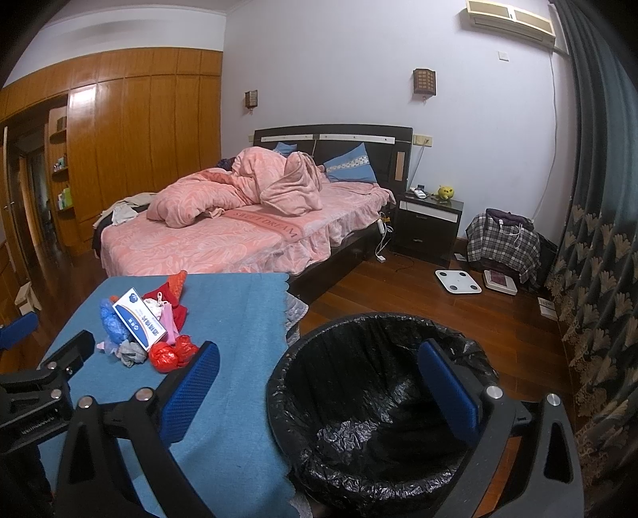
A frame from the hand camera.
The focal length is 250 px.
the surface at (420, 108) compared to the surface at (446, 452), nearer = surface at (446, 452)
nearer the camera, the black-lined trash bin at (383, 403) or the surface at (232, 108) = black-lined trash bin at (383, 403)
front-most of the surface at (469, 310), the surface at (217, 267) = surface at (217, 267)
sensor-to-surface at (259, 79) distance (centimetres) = 237.6
